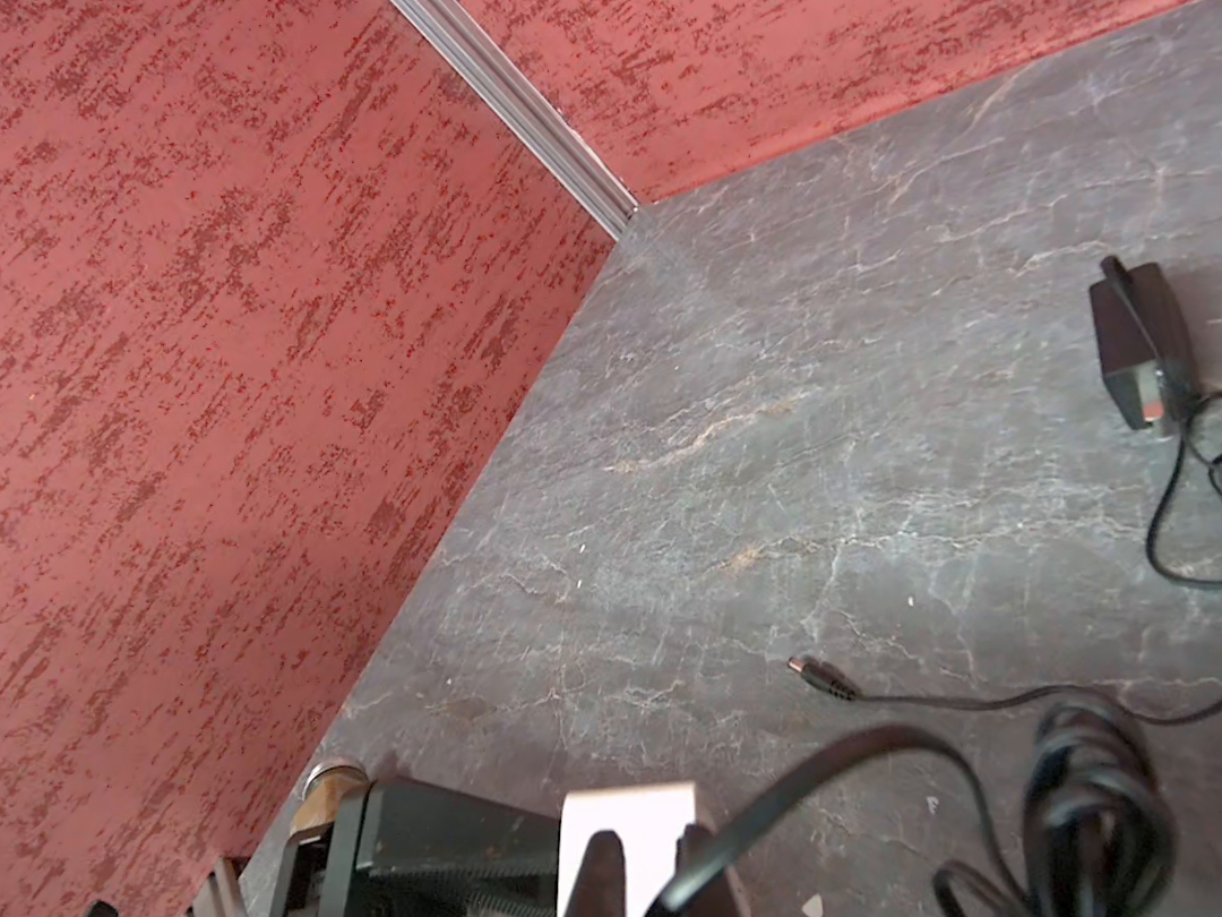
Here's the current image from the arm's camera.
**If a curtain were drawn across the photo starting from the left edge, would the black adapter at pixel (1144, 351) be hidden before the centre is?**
no

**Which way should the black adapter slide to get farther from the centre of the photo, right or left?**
right

